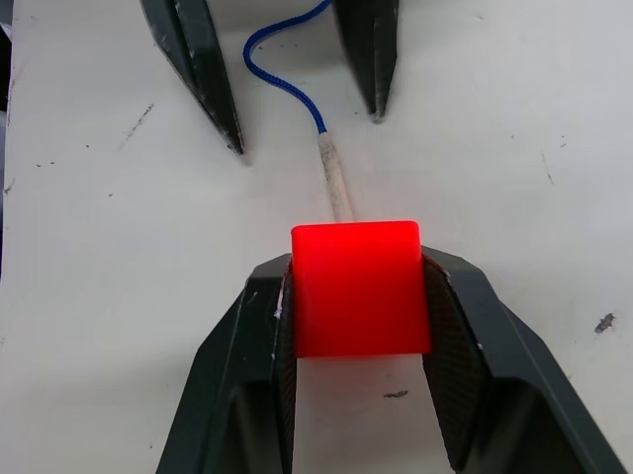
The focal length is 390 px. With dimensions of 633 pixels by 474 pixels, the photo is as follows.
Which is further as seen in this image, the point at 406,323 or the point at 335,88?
the point at 335,88

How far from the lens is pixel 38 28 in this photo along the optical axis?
0.473 feet

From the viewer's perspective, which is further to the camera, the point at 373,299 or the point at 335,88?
the point at 335,88

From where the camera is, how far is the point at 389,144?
0.402 feet

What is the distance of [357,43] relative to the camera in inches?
4.61

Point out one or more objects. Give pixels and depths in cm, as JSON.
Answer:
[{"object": "red block", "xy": [361, 286], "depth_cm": 8.3}]

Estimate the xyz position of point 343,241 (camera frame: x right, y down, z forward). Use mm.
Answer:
(6, 2, 85)

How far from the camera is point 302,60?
0.445ft

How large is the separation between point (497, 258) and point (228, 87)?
0.304 feet

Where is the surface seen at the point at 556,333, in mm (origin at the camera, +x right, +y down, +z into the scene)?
(65, 27, 103)

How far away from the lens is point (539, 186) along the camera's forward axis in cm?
11.9

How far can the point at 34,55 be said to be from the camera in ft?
0.457

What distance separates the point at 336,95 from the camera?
0.130 meters

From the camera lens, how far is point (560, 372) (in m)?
0.060

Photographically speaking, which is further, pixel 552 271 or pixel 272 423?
pixel 552 271

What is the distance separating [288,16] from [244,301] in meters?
0.117

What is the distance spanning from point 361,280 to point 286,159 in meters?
0.055
